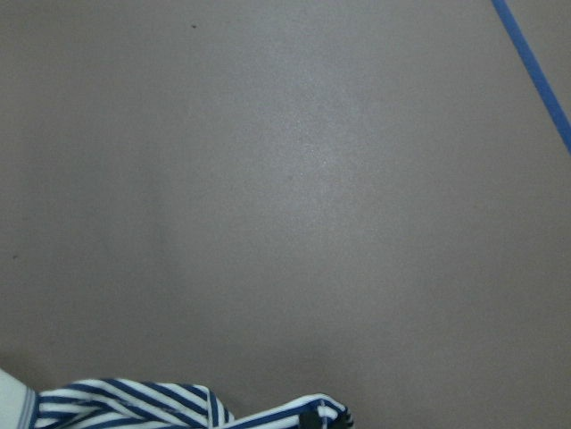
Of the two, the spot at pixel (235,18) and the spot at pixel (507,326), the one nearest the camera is the spot at pixel (507,326).
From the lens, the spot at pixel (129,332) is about 20.6 centimetres away.
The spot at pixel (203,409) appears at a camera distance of 18.8 centimetres.
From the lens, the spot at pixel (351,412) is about 19.6 centimetres away.
